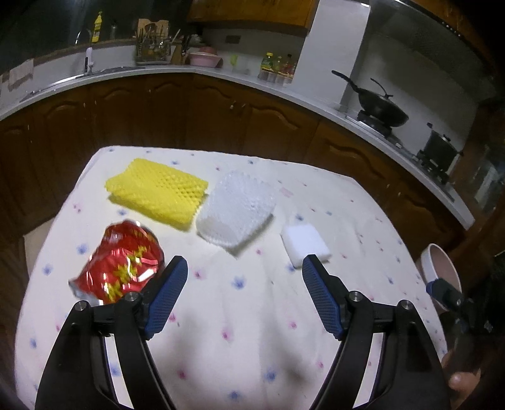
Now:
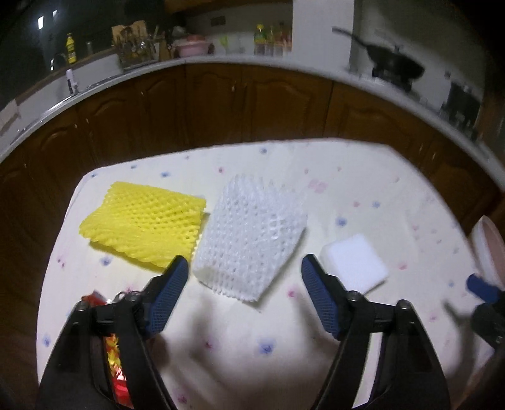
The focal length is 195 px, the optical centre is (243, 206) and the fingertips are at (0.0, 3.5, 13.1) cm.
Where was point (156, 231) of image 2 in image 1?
[168, 196]
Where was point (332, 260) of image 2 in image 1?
[290, 237]
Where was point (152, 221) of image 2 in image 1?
[166, 189]
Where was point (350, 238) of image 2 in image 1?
[303, 225]
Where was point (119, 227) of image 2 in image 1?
[140, 188]
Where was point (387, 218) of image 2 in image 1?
[337, 224]
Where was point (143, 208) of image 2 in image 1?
[160, 179]
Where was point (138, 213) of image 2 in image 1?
[156, 182]
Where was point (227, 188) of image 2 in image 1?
[225, 177]
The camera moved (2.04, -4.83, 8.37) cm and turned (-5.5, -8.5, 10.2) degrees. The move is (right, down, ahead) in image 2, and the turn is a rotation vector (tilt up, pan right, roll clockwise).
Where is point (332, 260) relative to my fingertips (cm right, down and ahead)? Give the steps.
In image 1: (290, 237)
Lens distortion: too large to triangulate
Estimated depth ≈ 15.8 cm
Right of the camera ≈ 8.1 cm
Down from the camera ≈ 4.9 cm
Offset = (right, down, depth) - fingertips = (8.1, 4.9, 15.8) - (0.0, 3.5, 13.1) = (8.1, 1.4, 2.7) cm
If I closed now, would that point be between the fingertips? no
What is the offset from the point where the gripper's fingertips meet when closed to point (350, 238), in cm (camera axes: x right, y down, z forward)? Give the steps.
In image 1: (303, 225)
Lens distortion: too large to triangulate
Estimated depth ≈ 17.1 cm
Right of the camera ≈ 10.6 cm
Down from the camera ≈ 3.2 cm
Offset = (right, down, depth) - fingertips = (10.6, 3.2, 17.1) - (0.0, 3.5, 13.1) = (10.6, -0.3, 4.0) cm
If I closed now, would that point be between the fingertips? no
